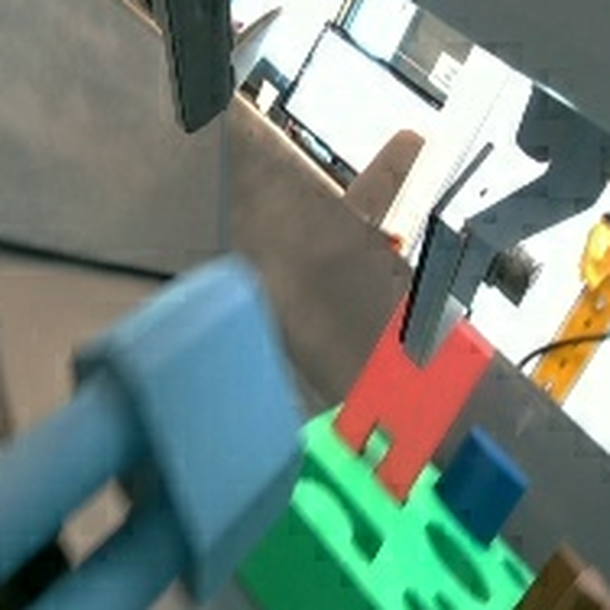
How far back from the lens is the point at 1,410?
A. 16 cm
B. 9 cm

A. 16 cm

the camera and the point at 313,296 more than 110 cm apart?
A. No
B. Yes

A. No

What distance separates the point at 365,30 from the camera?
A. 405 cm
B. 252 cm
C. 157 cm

A. 405 cm

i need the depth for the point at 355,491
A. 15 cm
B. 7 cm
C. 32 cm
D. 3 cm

C. 32 cm

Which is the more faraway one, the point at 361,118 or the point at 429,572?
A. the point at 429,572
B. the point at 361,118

B. the point at 361,118

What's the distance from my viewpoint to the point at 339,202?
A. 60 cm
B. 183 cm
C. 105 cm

A. 60 cm

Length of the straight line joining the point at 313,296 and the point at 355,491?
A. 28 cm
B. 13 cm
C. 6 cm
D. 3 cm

A. 28 cm

